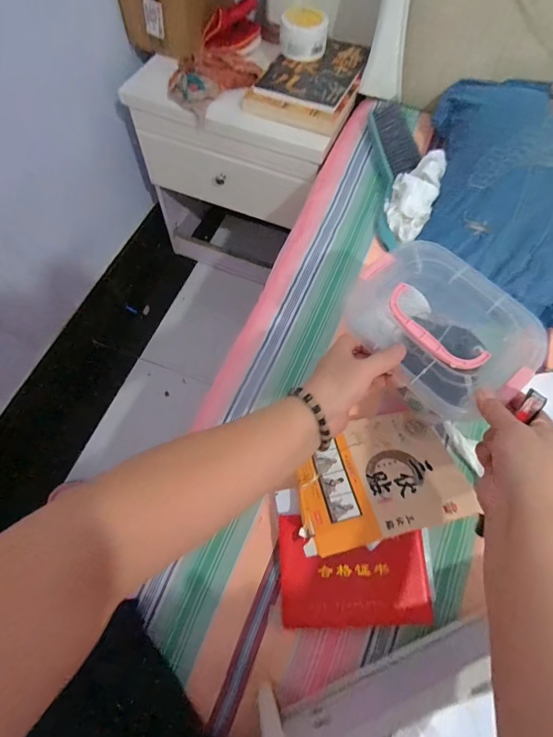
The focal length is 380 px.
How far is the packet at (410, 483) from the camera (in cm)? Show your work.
Edge pixels: (384, 414), (430, 528)
Real size ~ 14.2 cm
Size in pixels = sqrt((430 - 384)**2 + (528 - 414)**2) = 123 px
Distance from the camera = focal length * real size / size in pixels = 380 * 14.2 / 123 = 43.9 cm
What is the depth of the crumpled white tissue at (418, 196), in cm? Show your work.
Edge pixels: (438, 149), (398, 243)
Real size ~ 16.6 cm
Size in pixels = sqrt((438 - 398)**2 + (243 - 149)**2) = 102 px
Distance from the camera = focal length * real size / size in pixels = 380 * 16.6 / 102 = 61.8 cm
